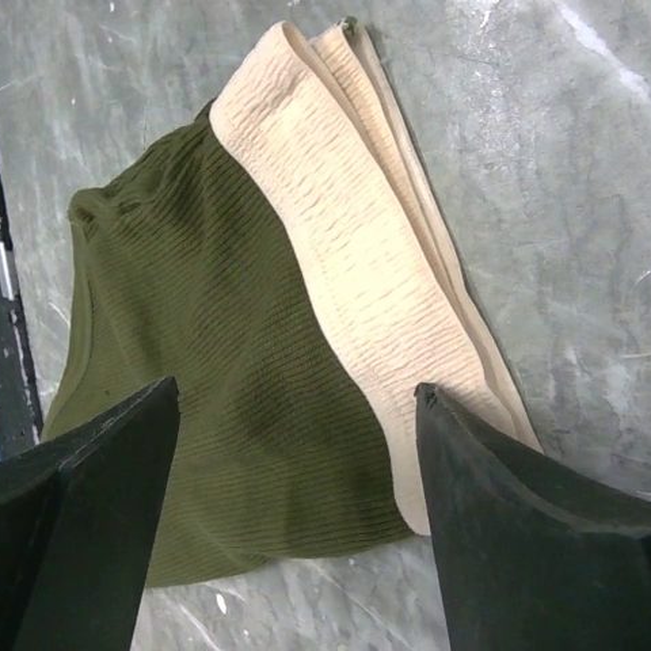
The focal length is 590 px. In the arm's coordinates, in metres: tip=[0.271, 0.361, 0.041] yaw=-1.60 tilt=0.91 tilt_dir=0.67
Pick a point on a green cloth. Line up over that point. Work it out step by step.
Green cloth: pixel (191, 301)
Where the gripper would land: (342, 377)
Offset right in the picture ~ -0.062 m
Offset up in the picture ~ 0.014 m
Picture right, in the arm's axes = (cos(yaw), sin(yaw)) = (cos(-1.60), sin(-1.60)) = (-0.029, -1.000)
Picture up, in the arm's axes = (-sin(yaw), cos(yaw)) = (1.000, -0.029)
Move = offset right * picture right + offset up * picture up = -0.062 * (-0.029, -1.000) + 0.014 * (1.000, -0.029) = (0.016, 0.062) m
Goal = tip + move = (0.271, 0.361) + (0.016, 0.062) = (0.287, 0.423) m
Length of the move = sqrt(0.016**2 + 0.062**2) = 0.064 m
Already lined up (within 0.02 m)? 0.064 >= 0.02, so no
